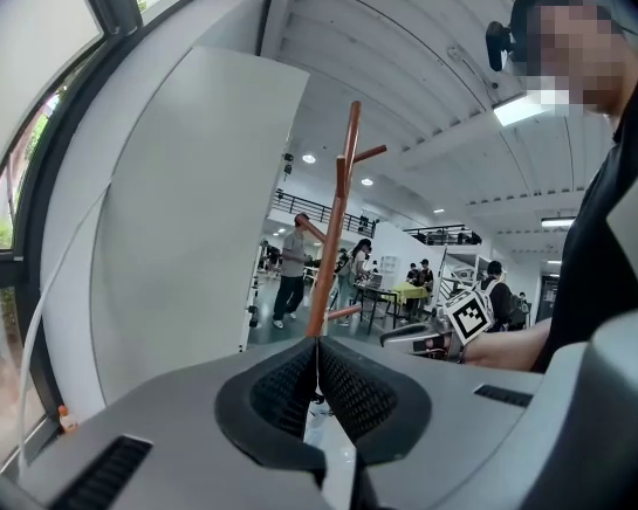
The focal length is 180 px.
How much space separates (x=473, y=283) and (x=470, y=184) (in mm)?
1603

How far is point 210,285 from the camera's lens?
1.222ft

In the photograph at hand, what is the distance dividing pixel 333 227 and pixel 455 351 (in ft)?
1.136

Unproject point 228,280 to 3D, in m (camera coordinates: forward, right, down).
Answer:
(0.387, -0.212, 0.060)

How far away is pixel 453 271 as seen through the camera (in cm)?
261.0

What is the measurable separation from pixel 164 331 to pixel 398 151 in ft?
9.304

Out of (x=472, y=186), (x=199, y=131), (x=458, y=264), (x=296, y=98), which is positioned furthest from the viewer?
(x=458, y=264)

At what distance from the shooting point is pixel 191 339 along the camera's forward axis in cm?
35.6

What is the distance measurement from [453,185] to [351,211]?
2534 mm

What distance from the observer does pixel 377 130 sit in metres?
1.866

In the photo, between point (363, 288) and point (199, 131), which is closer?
point (199, 131)

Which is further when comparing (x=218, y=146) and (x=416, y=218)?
(x=416, y=218)

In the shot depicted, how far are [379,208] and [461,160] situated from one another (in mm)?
2873

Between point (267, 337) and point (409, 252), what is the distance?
371.4 cm

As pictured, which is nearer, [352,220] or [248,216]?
[248,216]

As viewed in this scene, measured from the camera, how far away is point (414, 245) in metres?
4.099

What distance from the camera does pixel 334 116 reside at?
70.43 inches

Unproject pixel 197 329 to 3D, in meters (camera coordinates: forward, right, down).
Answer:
(0.362, -0.296, 0.183)

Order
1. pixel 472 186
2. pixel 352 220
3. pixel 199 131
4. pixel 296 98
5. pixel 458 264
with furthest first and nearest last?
1. pixel 352 220
2. pixel 458 264
3. pixel 472 186
4. pixel 296 98
5. pixel 199 131

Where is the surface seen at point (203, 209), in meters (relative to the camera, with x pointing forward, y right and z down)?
(0.362, -0.271, -0.106)

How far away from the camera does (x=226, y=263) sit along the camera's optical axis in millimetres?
384

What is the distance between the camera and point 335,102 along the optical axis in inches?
61.96

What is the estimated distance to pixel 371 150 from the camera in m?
0.405
